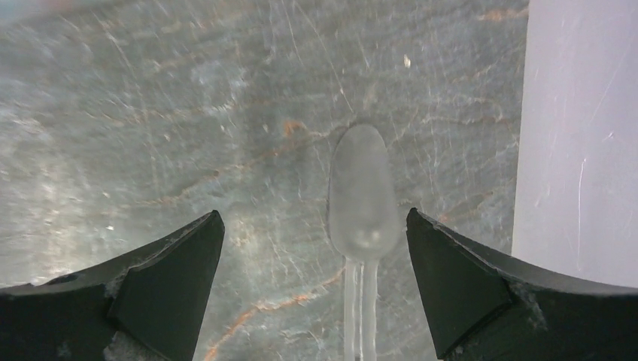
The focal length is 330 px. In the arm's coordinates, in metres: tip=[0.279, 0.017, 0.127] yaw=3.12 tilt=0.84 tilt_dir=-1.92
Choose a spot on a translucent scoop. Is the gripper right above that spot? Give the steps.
Translucent scoop: pixel (364, 223)
Going straight down, the gripper lands at: (264, 188)
Error right in the picture ≈ 0.092 m
Error up in the picture ≈ -0.036 m
Picture right, in the arm's axes = (cos(yaw), sin(yaw)) = (cos(3.12), sin(3.12)) = (-1.000, 0.022)
Picture up, in the arm's axes = (-sin(yaw), cos(yaw)) = (-0.022, -1.000)
Move = error right × picture right + error up × picture up = 0.092 × (-1.000, 0.022) + (-0.036) × (-0.022, -1.000) = (-0.091, 0.038) m
Target = tip + move = (0.279, 0.017) + (-0.091, 0.038) = (0.188, 0.055) m
Length of the move = √((-0.091)² + 0.038²) = 0.099 m
Lined up (within 0.02 m)? 0.099 ≥ 0.02, so no
